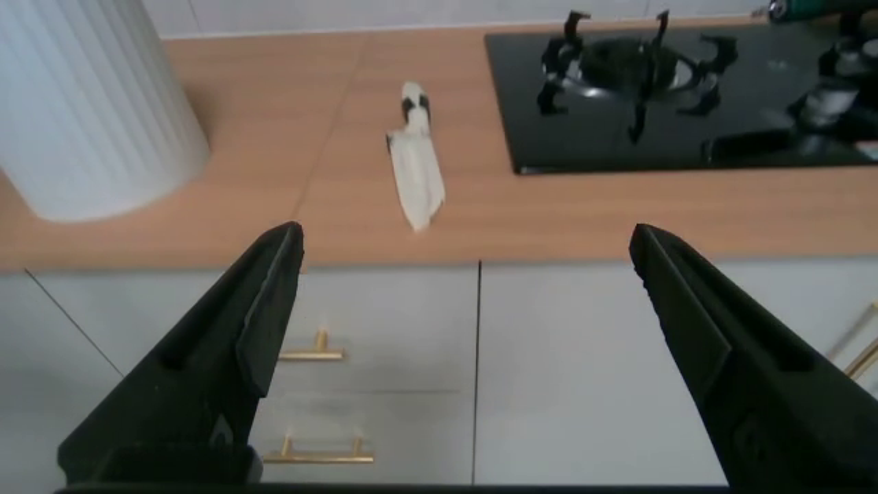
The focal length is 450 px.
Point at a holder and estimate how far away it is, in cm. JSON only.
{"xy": [89, 111], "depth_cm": 33.6}
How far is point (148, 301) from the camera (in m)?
0.396
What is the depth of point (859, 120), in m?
0.446
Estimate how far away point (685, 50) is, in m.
0.592
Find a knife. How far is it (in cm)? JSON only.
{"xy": [413, 155], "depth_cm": 41.1}
